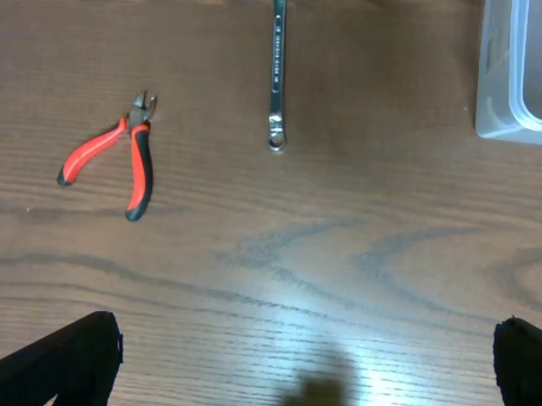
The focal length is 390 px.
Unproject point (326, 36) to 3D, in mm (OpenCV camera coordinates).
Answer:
(47, -142, 324)

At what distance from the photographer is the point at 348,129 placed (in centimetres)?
32.0

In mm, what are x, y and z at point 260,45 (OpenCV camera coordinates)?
(-8, -135, 333)

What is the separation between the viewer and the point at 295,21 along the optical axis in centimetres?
32.8

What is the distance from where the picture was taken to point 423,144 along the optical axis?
1.017 ft

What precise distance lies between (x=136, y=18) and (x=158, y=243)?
20.0 cm

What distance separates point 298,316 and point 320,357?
3.9 centimetres

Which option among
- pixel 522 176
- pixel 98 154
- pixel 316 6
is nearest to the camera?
pixel 522 176

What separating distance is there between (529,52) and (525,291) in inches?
7.75

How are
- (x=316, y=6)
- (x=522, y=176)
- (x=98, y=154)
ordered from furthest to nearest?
(x=98, y=154)
(x=316, y=6)
(x=522, y=176)

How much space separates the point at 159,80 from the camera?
0.347 m

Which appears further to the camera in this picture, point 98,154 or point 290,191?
point 98,154

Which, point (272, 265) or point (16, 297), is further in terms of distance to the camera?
point (16, 297)

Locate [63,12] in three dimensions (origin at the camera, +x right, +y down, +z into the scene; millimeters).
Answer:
(-185, -171, 362)

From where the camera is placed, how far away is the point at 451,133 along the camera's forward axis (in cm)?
30.6

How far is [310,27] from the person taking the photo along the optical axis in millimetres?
326

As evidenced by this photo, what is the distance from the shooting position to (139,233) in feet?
1.140

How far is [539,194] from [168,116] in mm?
319

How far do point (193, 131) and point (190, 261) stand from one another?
0.370 ft

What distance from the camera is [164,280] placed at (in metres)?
0.343

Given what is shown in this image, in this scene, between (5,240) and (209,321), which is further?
(5,240)

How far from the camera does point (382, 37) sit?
0.316 m

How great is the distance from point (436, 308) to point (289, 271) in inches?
4.94
